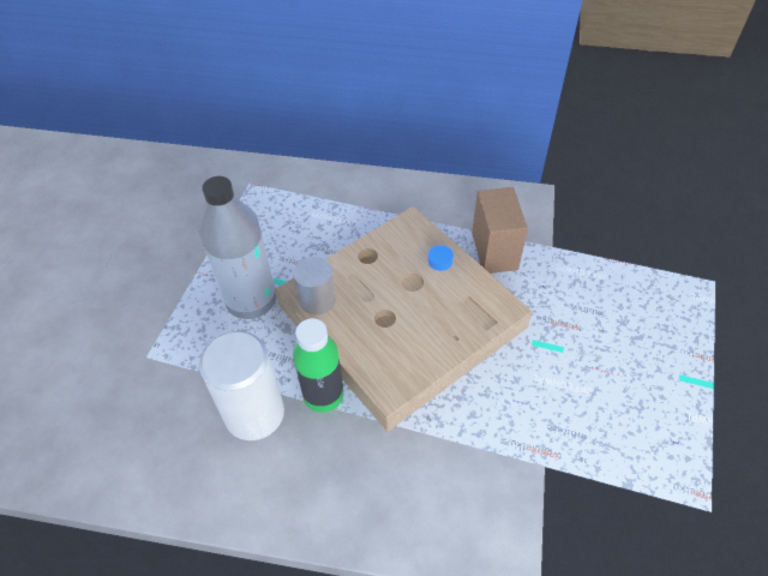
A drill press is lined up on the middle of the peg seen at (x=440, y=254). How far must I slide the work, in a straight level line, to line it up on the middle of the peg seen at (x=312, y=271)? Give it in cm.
around 15.7 cm

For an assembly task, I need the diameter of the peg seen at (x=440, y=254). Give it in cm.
around 3.1 cm

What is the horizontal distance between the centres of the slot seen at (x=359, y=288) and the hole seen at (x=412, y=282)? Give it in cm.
around 6.3 cm

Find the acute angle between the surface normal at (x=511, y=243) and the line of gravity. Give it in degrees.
around 90 degrees

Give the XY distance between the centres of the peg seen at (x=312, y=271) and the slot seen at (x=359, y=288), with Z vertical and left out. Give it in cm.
around 5.2 cm

